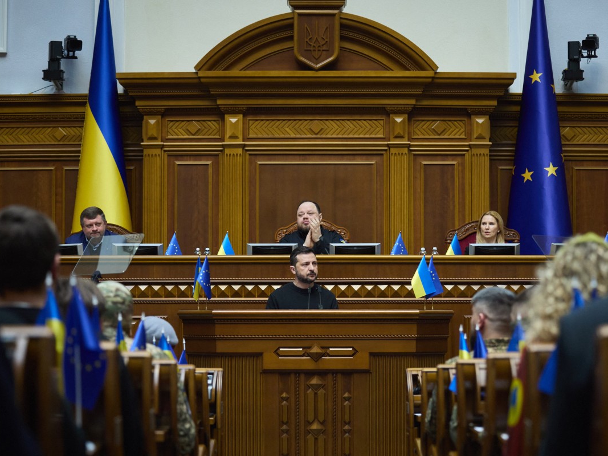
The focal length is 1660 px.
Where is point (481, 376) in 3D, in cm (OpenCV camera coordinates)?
(68, 57, 638)

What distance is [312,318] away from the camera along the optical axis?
10.4m

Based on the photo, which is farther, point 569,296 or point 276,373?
point 276,373

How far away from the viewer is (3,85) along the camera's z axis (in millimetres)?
19672

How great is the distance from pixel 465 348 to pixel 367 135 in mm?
10649

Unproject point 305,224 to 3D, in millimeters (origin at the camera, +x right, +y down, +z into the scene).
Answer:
(11, -30, 15758)

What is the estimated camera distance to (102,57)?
18.8 metres

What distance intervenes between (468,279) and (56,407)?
32.3 feet

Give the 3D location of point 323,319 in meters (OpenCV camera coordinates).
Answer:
(0.13, 0.57, 10.41)

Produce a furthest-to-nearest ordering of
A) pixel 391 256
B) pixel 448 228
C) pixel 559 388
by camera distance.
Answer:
pixel 448 228, pixel 391 256, pixel 559 388

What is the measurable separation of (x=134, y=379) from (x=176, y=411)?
66 centimetres

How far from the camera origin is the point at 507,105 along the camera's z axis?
1919 cm

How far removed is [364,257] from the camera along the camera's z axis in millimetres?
13584

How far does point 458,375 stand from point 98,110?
41.0 feet

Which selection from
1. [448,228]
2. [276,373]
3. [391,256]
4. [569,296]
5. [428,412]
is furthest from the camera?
[448,228]

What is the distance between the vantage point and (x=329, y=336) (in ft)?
34.0

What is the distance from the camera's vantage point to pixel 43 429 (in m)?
3.82

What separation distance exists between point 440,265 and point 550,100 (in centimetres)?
541

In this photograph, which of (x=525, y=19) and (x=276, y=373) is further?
(x=525, y=19)

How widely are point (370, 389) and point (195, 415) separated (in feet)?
8.64

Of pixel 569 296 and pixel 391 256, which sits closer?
pixel 569 296

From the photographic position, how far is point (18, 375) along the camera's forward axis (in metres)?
3.73

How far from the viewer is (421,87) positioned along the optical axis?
1839 centimetres
